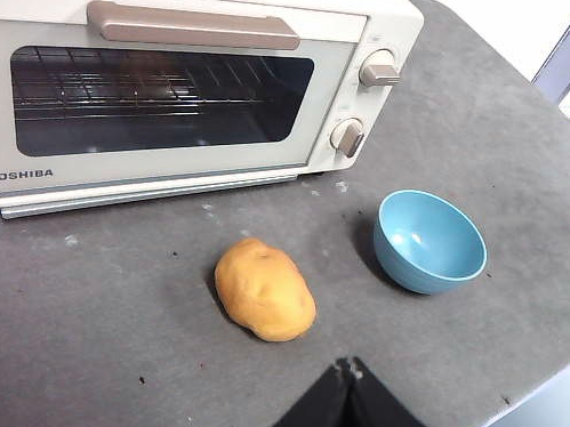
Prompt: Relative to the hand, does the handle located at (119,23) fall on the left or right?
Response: left

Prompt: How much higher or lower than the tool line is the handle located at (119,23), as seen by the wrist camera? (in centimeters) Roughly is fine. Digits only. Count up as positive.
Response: 10

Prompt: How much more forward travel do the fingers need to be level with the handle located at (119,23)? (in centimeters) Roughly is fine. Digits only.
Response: 22

